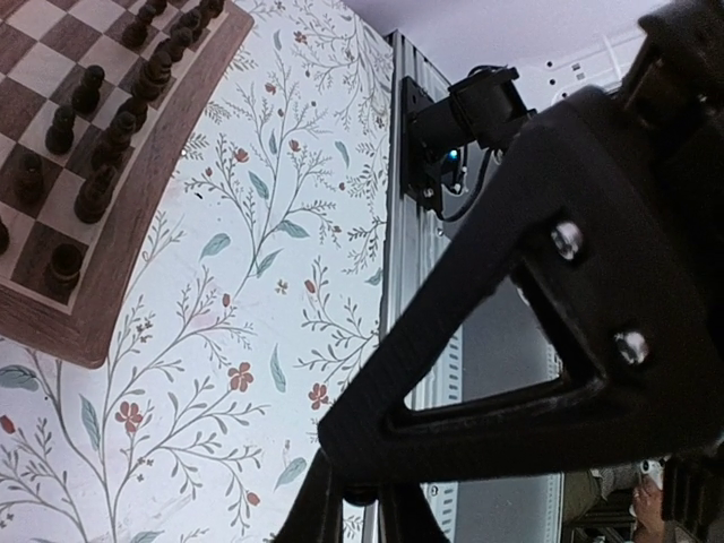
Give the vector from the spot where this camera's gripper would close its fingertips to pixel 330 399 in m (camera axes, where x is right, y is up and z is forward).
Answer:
(-0.020, -0.045, 0.174)

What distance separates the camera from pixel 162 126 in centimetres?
19.4

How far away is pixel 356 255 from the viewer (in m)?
0.326

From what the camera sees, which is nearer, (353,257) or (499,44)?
(353,257)

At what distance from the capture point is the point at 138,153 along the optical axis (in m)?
0.180

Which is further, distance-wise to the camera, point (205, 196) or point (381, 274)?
point (381, 274)

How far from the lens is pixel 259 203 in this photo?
0.265 m

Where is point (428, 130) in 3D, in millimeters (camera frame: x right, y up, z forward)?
(81, 158, 427)

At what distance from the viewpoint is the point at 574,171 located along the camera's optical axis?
0.050 metres

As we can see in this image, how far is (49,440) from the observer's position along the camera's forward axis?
0.431 ft

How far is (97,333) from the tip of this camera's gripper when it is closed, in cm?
13.2

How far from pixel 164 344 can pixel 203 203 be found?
0.304 feet

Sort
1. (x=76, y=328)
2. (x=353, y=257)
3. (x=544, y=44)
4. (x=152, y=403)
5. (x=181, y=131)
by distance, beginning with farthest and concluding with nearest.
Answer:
1. (x=544, y=44)
2. (x=353, y=257)
3. (x=181, y=131)
4. (x=152, y=403)
5. (x=76, y=328)

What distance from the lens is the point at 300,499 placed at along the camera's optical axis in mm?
67

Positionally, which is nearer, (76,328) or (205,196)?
(76,328)

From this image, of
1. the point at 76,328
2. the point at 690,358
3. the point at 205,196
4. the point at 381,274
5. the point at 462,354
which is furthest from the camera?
the point at 462,354

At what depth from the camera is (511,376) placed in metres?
0.500

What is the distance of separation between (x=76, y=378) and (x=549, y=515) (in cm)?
72.1

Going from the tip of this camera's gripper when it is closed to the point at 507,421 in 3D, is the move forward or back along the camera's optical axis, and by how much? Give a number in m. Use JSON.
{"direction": "back", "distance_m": 0.034}

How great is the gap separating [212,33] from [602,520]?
1249mm

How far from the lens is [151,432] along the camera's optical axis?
0.172 meters

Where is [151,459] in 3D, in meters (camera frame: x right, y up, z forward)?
(-0.110, -0.102, 0.167)

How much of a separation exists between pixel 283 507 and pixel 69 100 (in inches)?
10.74

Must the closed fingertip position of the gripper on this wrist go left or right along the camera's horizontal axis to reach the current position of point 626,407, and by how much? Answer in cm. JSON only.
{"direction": "right", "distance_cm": 4.2}

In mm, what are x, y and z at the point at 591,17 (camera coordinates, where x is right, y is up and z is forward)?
(374, 400, 454)

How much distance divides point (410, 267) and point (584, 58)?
10.81 inches

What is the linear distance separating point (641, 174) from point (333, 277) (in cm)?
26.2
